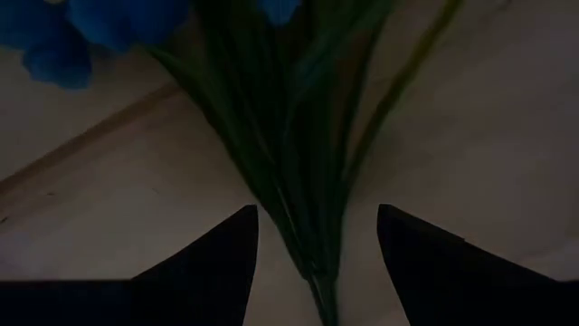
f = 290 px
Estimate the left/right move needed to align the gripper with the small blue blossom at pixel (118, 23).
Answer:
Left: 5.1 cm.
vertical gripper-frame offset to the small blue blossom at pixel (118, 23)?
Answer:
Up: 6.4 cm.
